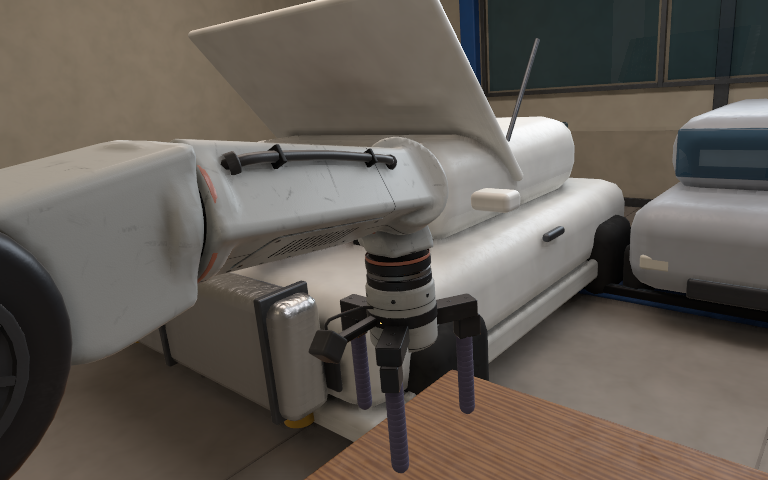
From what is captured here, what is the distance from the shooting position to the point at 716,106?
17.937 ft

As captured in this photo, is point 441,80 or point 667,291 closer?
point 441,80

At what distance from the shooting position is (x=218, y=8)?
582.5cm

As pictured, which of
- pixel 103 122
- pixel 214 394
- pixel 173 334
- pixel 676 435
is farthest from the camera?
pixel 103 122

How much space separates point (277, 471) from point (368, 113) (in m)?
2.058

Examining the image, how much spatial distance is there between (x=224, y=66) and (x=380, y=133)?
46.17 inches

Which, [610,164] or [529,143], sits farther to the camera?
[610,164]

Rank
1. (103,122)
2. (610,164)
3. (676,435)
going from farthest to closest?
(610,164)
(103,122)
(676,435)

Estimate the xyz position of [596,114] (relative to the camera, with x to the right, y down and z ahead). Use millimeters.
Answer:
(2435, -1438, 6278)

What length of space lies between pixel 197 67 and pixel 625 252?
4.530 metres

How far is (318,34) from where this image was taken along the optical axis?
9.632ft

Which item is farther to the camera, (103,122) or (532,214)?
(103,122)

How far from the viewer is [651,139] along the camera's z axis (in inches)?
234.10

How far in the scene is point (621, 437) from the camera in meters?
1.151

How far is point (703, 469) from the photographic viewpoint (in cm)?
104.2

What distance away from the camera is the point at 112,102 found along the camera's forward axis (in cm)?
513.4

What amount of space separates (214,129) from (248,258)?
19.764ft

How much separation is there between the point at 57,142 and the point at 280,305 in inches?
153.43

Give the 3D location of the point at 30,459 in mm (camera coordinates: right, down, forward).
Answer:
(-1658, 1029, 2569)

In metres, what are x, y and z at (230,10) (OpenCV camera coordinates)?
(-1.662, -2.485, 5.933)

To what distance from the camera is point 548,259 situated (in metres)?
3.192

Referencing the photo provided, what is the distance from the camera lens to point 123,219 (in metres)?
0.229

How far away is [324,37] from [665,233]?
2193 mm
